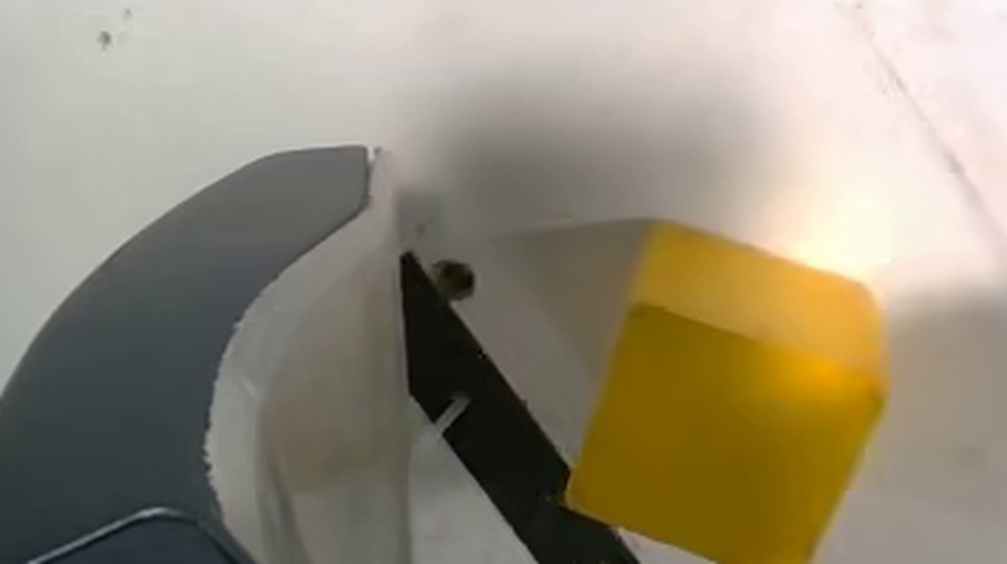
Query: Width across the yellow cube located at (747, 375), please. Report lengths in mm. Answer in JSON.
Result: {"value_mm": 40}
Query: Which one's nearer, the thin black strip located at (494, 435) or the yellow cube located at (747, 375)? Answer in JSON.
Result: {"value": "yellow cube"}
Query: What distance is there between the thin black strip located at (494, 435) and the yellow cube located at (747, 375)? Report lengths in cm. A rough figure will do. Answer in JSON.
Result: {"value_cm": 7}
